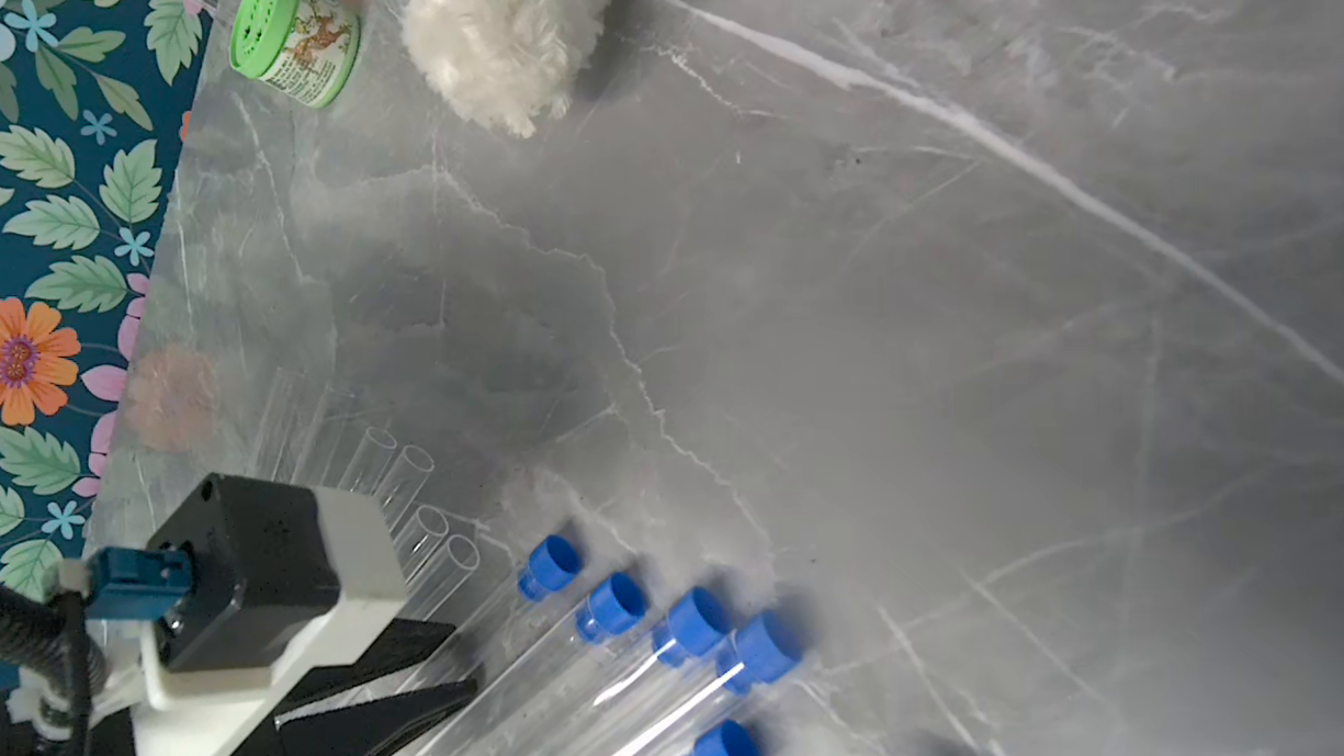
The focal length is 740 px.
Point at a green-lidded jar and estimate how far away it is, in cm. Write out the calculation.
Location: (298, 36)
Opposite edges: (240, 6), (353, 59)
Apparent size = √((353 - 240)² + (59 - 6)²) = 125 px
Actual size ≈ 7.2 cm
Depth = focal length × actual size / apparent size = 740 × 7.2 / 125 = 42.6 cm
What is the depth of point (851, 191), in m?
0.211
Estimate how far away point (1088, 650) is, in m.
0.153
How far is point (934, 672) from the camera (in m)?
0.172
